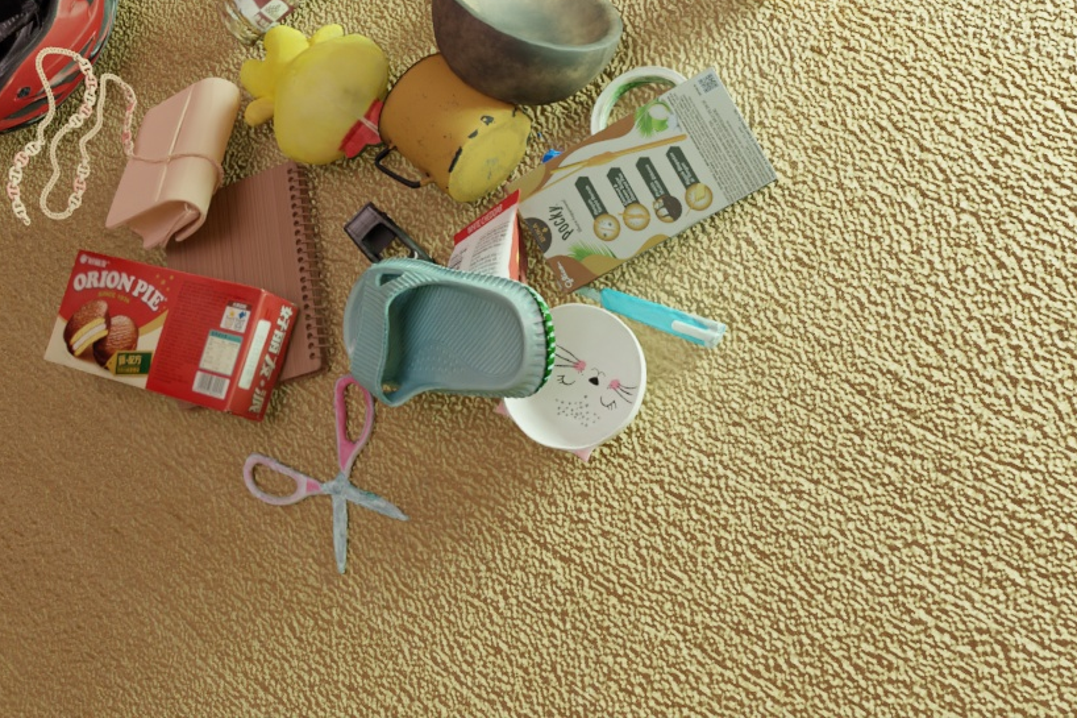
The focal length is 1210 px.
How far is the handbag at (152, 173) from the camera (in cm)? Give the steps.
Edge pixels: (16, 152), (214, 192)
Physical span parallel to the image plane ≈ 18.9 cm
Span in pixels = √((214 − 16)² + (192 − 152)²) = 202 px
Distance = focal length × physical span ÷ span in pixels = 1210 × 18.9 ÷ 202 = 113.2 cm
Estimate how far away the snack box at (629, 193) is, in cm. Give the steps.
Edge pixels: (526, 243), (741, 115)
Physical span parallel to the image plane ≈ 20.0 cm
Span in pixels = √((741 − 526)² + (243 − 115)²) = 250 px
Distance = focal length × physical span ÷ span in pixels = 1210 × 20.0 ÷ 250 = 96.8 cm
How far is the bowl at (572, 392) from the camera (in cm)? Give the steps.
Edge pixels: (615, 314), (542, 446)
Physical span parallel to the image plane ≈ 11.8 cm
Span in pixels = √((615 − 542)² + (446 − 314)²) = 151 px
Distance = focal length × physical span ÷ span in pixels = 1210 × 11.8 ÷ 151 = 94.6 cm
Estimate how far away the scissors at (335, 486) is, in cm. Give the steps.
Edge pixels: (253, 496), (372, 395)
Physical span parallel to the image plane ≈ 13.7 cm
Span in pixels = √((372 − 253)² + (496 − 395)²) = 156 px
Distance = focal length × physical span ÷ span in pixels = 1210 × 13.7 ÷ 156 = 106.3 cm
